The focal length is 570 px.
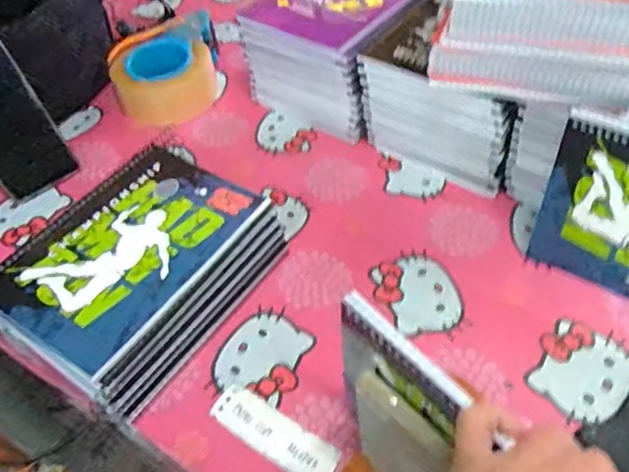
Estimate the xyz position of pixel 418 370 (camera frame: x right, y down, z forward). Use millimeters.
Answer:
(56, 70, 306)

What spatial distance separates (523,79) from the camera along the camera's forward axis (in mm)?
473

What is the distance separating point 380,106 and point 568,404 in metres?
0.336

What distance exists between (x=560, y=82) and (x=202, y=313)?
1.177 feet

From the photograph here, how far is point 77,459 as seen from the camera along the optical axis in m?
0.878

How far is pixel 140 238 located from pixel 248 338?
0.125 m

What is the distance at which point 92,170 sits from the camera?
67.3 centimetres

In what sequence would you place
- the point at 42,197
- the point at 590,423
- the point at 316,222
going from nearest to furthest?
the point at 590,423
the point at 316,222
the point at 42,197

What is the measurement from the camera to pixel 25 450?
2.712ft

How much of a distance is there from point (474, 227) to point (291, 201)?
18.9 centimetres

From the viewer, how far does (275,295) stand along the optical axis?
0.529 m

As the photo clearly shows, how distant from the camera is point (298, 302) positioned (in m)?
0.524

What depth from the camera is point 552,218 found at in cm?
48.5

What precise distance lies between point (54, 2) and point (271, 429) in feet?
1.837

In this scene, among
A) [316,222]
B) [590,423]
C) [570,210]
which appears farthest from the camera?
[316,222]

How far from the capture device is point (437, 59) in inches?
19.30

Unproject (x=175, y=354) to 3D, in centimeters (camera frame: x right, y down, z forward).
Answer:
(-10.9, 9.3, 47.8)

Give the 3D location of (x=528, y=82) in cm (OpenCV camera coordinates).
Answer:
(18.7, -13.5, 47.3)

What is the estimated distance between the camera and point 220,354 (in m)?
0.495

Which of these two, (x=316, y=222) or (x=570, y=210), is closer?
(x=570, y=210)

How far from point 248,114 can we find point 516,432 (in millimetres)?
533

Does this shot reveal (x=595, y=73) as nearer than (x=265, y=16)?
Yes

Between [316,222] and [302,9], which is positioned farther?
[302,9]
